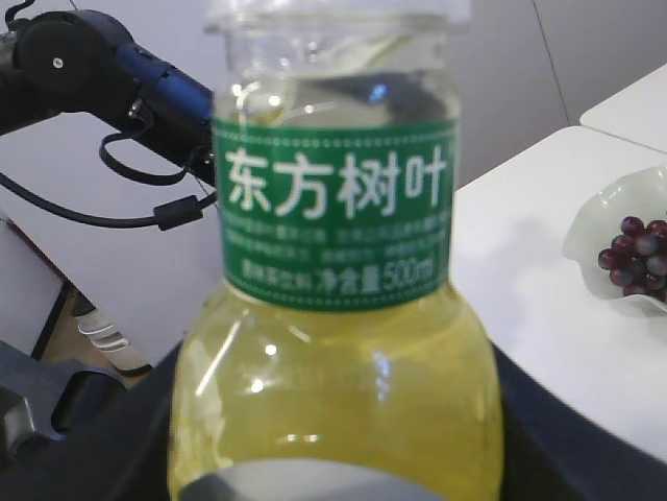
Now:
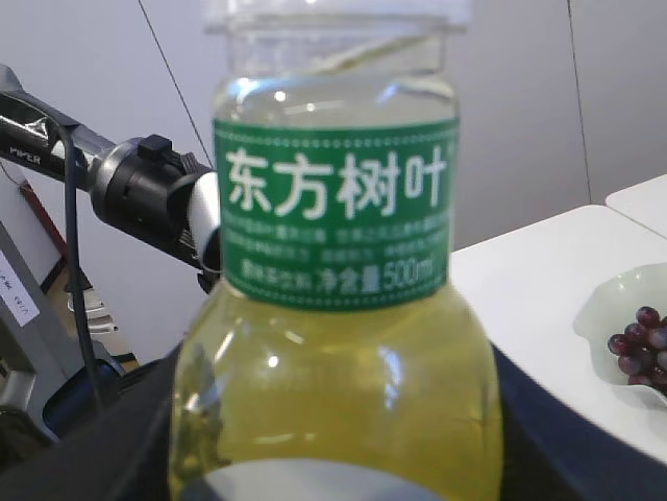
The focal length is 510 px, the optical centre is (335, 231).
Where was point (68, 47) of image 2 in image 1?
hidden
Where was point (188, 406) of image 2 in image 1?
moved
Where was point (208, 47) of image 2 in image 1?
[155, 44]
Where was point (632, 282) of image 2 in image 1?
[614, 196]
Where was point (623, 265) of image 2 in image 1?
[605, 181]
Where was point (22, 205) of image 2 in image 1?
[14, 240]
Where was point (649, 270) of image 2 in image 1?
[629, 180]
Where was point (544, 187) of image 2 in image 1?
[520, 119]
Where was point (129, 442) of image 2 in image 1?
on the gripper
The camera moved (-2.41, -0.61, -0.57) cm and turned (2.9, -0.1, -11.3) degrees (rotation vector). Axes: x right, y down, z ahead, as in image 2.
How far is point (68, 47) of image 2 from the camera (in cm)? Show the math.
In image 1: hidden, so can't triangulate
Estimated depth ≈ 98.4 cm
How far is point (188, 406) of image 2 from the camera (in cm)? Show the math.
In image 1: it moved, so can't triangulate
Estimated depth ≈ 8.4 cm
